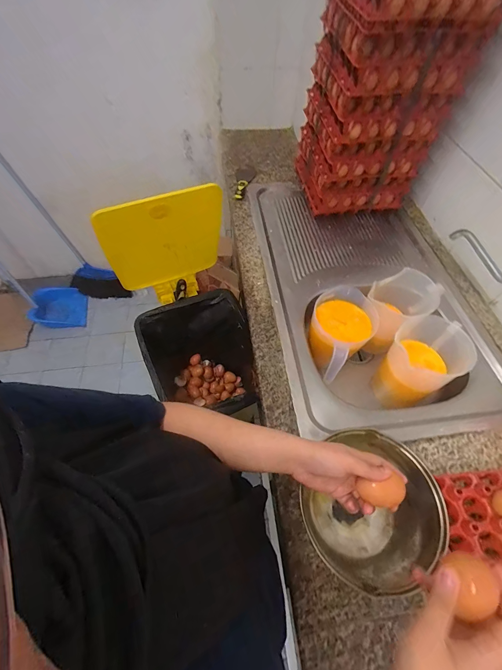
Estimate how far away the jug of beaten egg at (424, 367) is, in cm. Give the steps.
Edges: (373, 391), (464, 331)
Actual span: about 25.9 cm
Apparent span = sqrt((464 - 373)^2 + (391 - 331)^2) = 109 px
Focal length: about 300 px
Distance from the camera = focal length * actual span / apparent span = 300 * 25.9 / 109 = 71.3 cm
